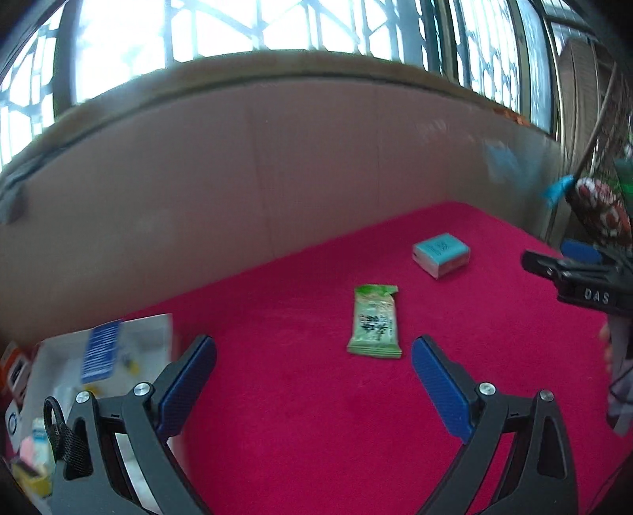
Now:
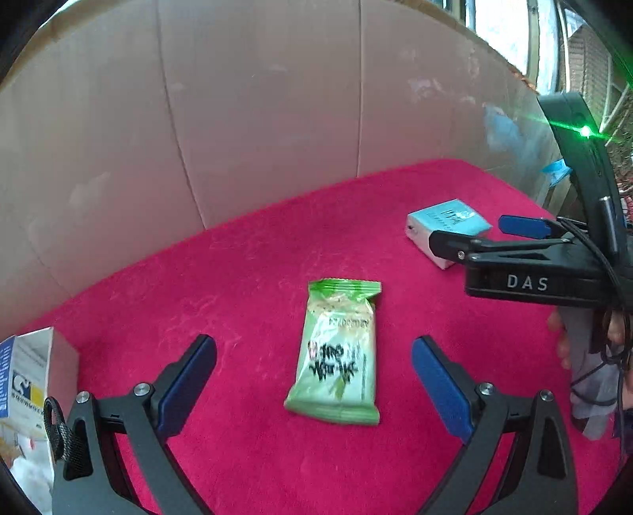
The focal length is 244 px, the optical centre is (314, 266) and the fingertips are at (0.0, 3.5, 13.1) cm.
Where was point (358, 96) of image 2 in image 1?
[379, 161]
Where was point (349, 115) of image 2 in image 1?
[373, 176]
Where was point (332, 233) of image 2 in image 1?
[365, 260]
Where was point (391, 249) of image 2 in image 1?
[403, 268]
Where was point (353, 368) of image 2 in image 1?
[385, 326]
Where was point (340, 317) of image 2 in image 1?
[374, 304]
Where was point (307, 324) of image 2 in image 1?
[357, 308]
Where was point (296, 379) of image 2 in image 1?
[353, 335]
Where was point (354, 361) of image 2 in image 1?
[385, 323]
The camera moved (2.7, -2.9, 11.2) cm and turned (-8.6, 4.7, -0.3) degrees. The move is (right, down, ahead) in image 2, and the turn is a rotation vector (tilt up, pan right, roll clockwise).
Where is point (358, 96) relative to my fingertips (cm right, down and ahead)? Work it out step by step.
Match in image 1: (379, 161)
Lens distortion: too large to triangulate
Depth by eye ≈ 23.2 cm
Right of the camera ≈ 5.2 cm
Down from the camera ≈ -19.9 cm
Offset = (right, down, depth) - fingertips = (5.2, -19.9, 23.2) - (0.0, 3.5, 13.1) = (5.2, -23.4, 10.1) cm
Between the fingers? no
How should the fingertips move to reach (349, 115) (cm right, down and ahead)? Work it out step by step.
Match in image 1: (373, 176)
Lens distortion: too large to triangulate
Depth by eye ≈ 24.5 cm
Right of the camera ≈ 4.2 cm
Down from the camera ≈ -17.7 cm
Offset = (right, down, depth) - fingertips = (4.2, -17.7, 24.5) - (0.0, 3.5, 13.1) = (4.2, -21.2, 11.4) cm
Between the fingers? no
